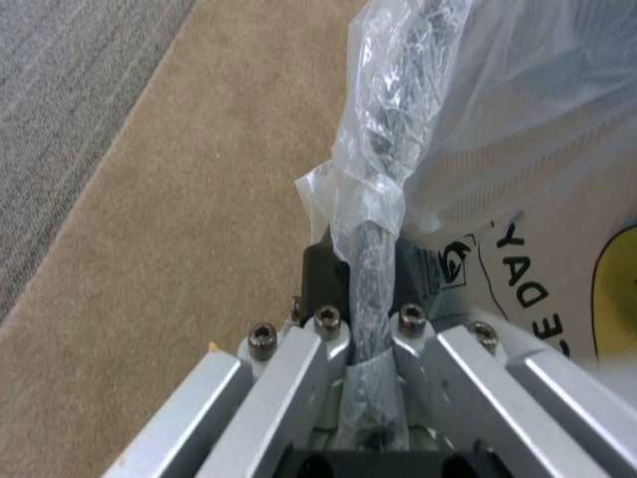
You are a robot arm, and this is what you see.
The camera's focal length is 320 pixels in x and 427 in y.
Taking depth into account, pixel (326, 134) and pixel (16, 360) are 47.4 cm apart.
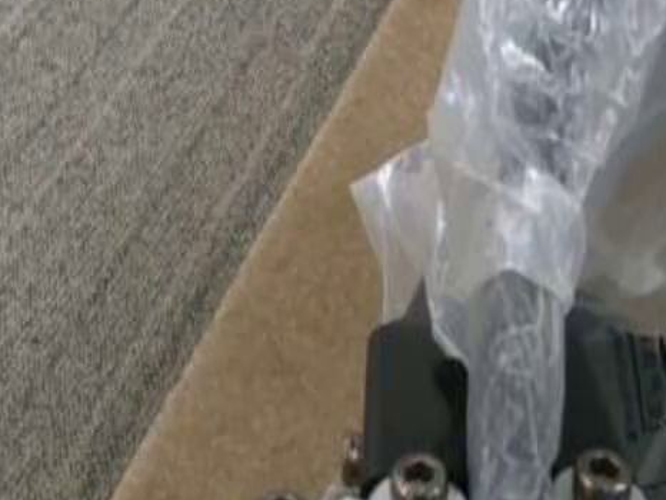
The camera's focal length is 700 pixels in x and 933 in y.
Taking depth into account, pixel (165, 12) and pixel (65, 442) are 28.7 cm apart.
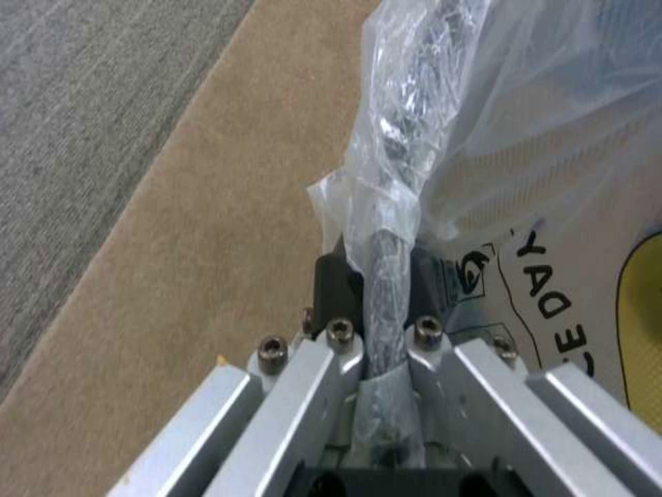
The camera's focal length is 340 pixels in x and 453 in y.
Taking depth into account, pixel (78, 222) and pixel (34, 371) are 14.1 cm apart.
